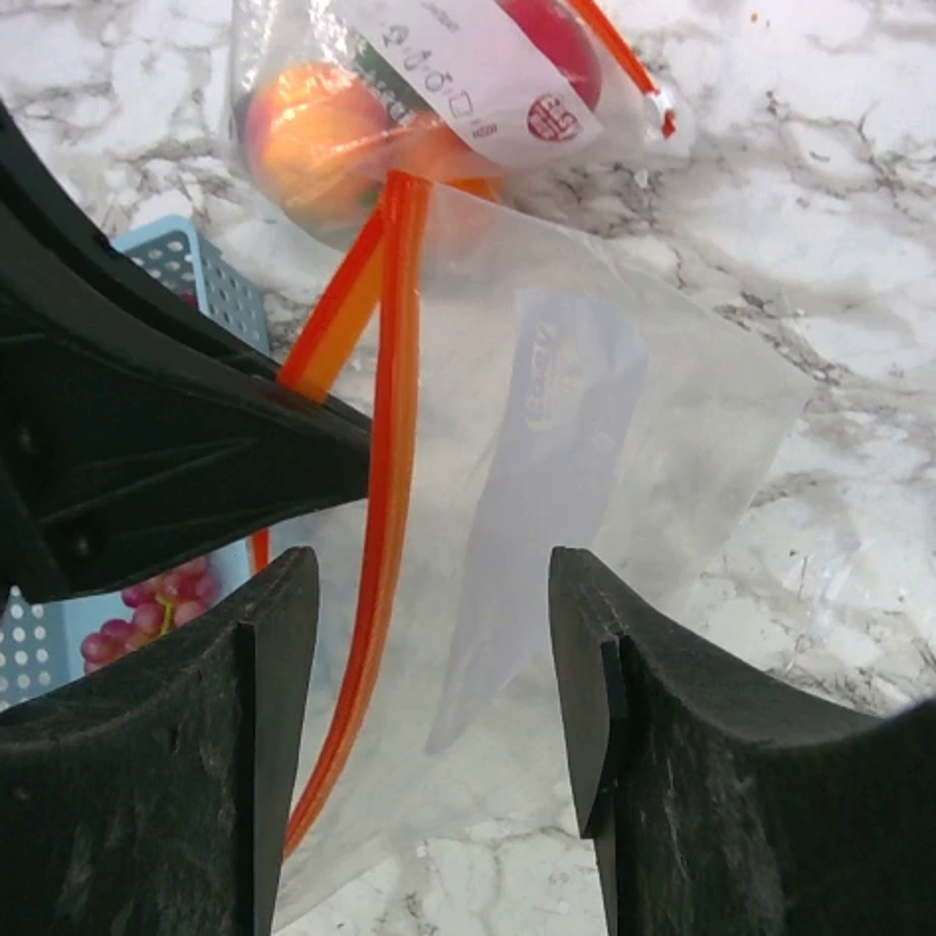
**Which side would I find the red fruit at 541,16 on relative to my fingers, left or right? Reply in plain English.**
Relative to the gripper, the red fruit at 541,16 is on the right.

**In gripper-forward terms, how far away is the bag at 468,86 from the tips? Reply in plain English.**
The remaining forward travel before the fingers are even with the bag at 468,86 is 278 millimeters.

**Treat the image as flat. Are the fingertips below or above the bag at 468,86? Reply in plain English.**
The fingertips appear below the bag at 468,86 in the image.

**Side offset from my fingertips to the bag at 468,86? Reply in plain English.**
Relative to the jaws, the side-to-side position of the bag at 468,86 is 11 millimeters to the right.

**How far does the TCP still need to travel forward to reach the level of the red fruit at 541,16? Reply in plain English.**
Ignoring sideways offset, the red fruit at 541,16 is ahead of the fingertips along the tool axis by 303 millimeters.

